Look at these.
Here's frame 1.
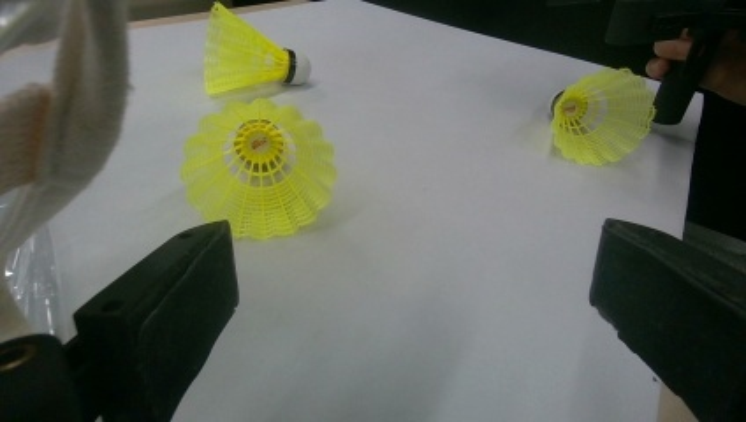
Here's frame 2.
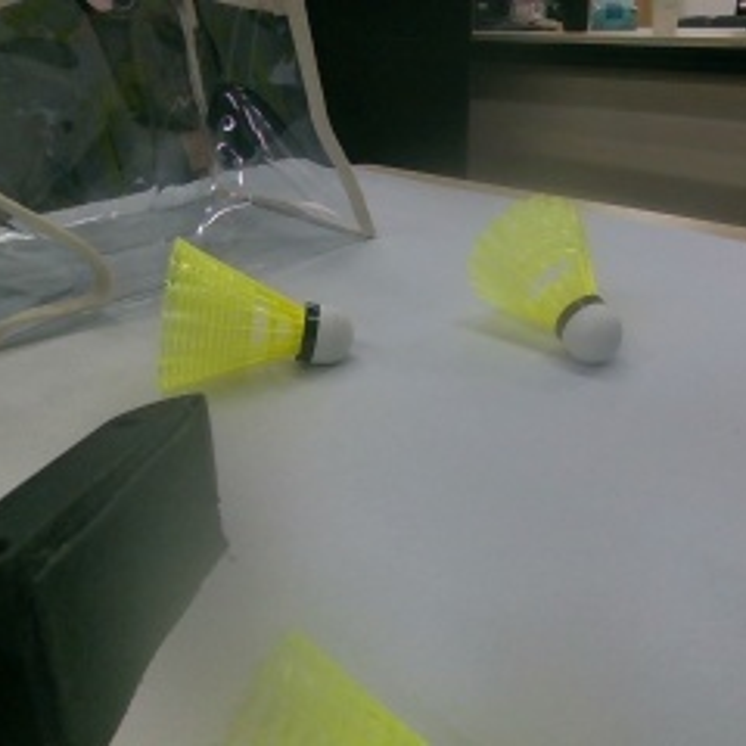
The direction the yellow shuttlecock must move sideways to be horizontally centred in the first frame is right.
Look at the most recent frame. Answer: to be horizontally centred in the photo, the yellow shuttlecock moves left.
